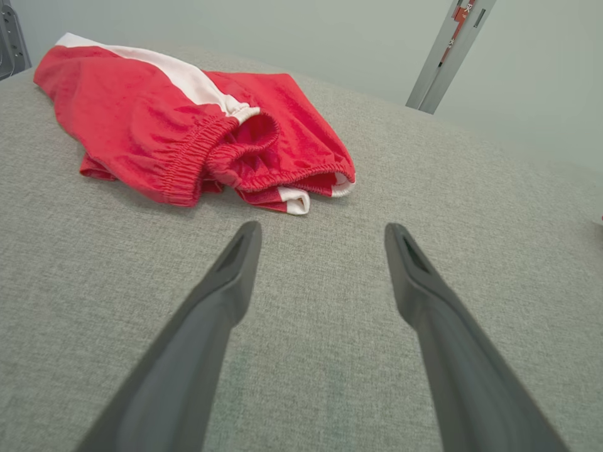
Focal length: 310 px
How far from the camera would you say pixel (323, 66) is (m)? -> 0.692 m
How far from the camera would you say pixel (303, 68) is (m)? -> 0.699 m
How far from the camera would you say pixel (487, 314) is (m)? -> 0.193 m
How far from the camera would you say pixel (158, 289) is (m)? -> 0.163 m
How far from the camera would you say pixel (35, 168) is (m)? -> 0.196 m
